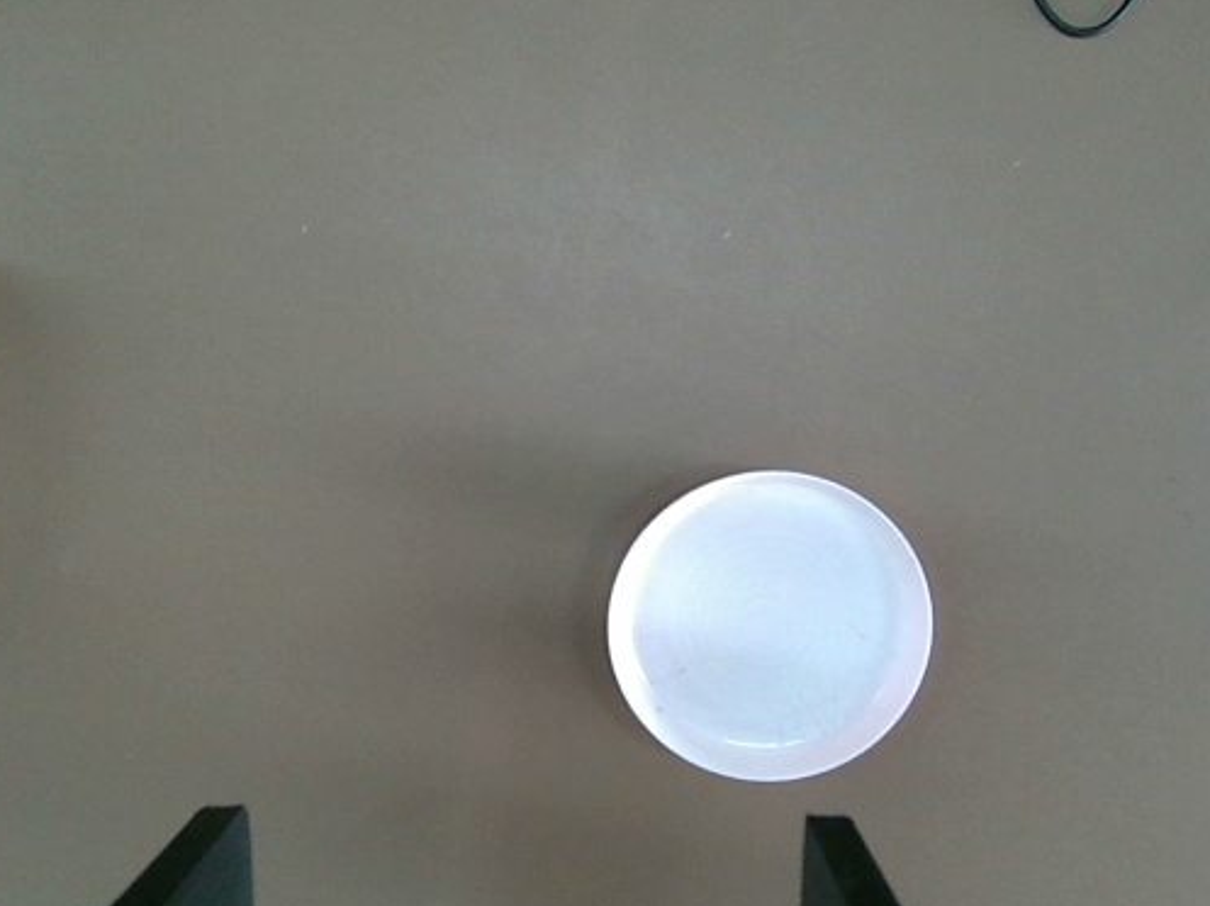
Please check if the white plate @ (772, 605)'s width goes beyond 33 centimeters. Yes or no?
no
